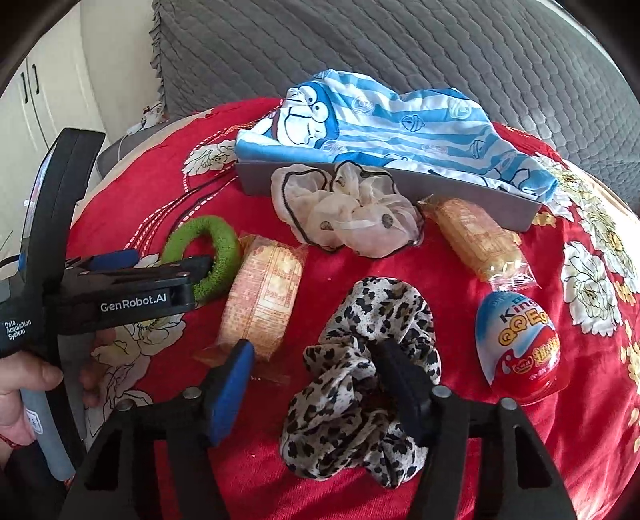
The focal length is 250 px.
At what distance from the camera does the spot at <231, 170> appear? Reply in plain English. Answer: It's about 26.3 cm away.
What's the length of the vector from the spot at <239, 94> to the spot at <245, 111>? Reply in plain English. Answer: Roughly 22.0 cm in a straight line.
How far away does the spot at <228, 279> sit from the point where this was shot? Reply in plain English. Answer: Its depth is about 16.3 cm.
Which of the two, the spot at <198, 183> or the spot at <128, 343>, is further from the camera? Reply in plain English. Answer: The more distant is the spot at <198, 183>.
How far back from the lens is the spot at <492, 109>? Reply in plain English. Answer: The spot at <492, 109> sits about 39.6 cm away.
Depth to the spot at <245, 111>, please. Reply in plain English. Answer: Looks like 39.6 cm.
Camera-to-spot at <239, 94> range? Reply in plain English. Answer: 51.2 cm, roughly.
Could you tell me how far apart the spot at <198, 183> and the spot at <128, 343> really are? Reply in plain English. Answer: About 19.1 cm apart.
